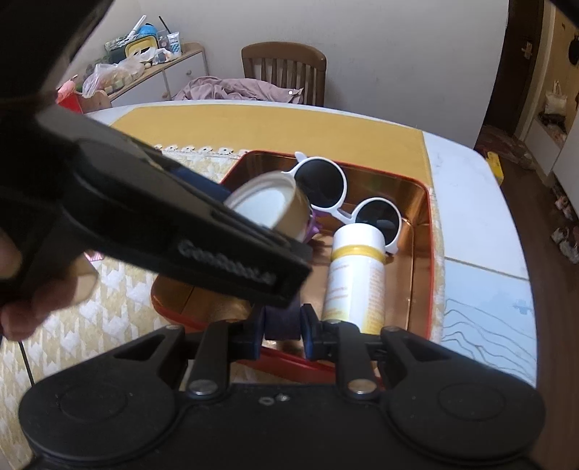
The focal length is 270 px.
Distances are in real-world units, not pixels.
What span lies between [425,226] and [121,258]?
219 mm

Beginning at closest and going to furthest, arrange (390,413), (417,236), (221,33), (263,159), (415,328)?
(390,413), (415,328), (417,236), (263,159), (221,33)

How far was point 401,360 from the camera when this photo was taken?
0.219ft

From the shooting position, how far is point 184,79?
0.942 m

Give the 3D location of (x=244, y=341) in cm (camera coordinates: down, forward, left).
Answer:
(3.3, 9.1, 1.4)

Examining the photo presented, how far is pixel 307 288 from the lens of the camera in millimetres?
235

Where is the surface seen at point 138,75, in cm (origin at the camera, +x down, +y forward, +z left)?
(-62.9, 73.2, 53.4)

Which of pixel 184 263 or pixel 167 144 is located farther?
pixel 167 144

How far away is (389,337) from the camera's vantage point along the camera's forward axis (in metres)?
0.082

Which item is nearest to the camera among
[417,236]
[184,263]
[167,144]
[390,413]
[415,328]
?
[390,413]

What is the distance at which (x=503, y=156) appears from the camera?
167.2 centimetres

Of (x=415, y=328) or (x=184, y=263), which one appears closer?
(x=184, y=263)

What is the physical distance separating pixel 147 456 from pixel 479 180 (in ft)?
1.513

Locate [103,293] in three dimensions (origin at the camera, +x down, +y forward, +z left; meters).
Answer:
(0.050, 0.239, 0.193)

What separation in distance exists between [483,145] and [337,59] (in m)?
1.678

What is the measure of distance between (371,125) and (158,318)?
0.423 metres

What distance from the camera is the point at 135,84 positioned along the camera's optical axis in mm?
707

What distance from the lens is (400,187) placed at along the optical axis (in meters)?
0.237

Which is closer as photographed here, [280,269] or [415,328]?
[280,269]

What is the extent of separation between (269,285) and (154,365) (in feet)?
0.145

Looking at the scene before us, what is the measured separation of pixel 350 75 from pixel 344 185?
0.999m

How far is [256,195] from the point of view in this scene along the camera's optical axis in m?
0.192

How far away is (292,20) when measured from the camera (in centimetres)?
80.2
